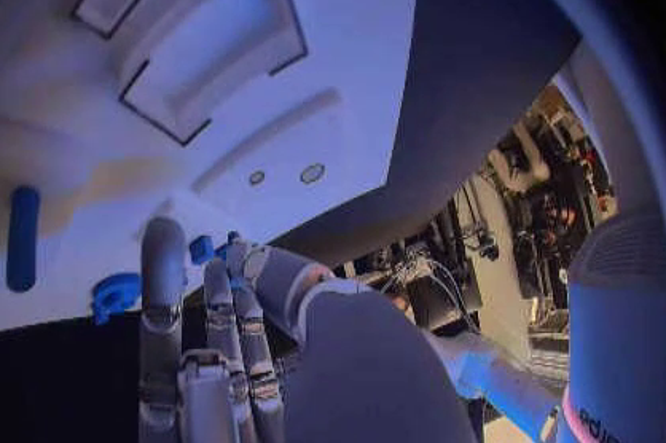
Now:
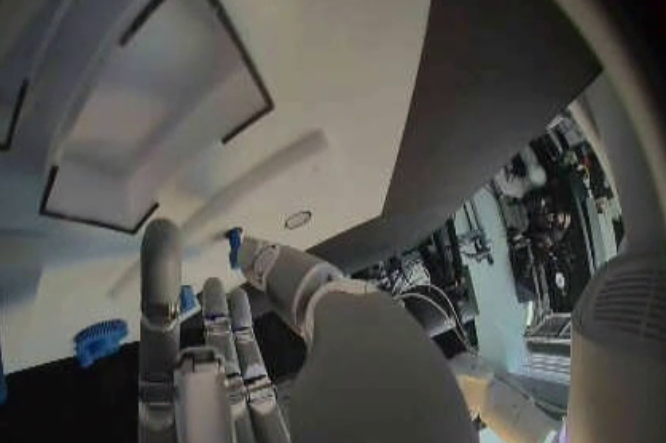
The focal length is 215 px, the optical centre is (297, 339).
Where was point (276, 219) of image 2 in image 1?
[295, 169]
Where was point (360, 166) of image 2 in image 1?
[367, 127]
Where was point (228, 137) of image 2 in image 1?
[273, 72]
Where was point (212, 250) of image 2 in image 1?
[235, 197]
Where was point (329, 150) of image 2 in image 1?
[342, 107]
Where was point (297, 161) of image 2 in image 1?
[316, 113]
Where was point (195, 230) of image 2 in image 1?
[225, 169]
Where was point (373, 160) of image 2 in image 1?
[378, 122]
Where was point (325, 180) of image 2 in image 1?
[337, 137]
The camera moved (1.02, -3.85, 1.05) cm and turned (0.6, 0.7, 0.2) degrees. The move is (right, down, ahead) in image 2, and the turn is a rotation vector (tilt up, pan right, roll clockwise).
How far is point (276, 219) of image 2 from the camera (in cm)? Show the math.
In image 1: (295, 169)
Lens distortion: too large to triangulate
Depth ≈ 14.4 cm
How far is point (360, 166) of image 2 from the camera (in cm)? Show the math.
In image 1: (367, 127)
Lens distortion: too large to triangulate
Depth ≈ 12.4 cm
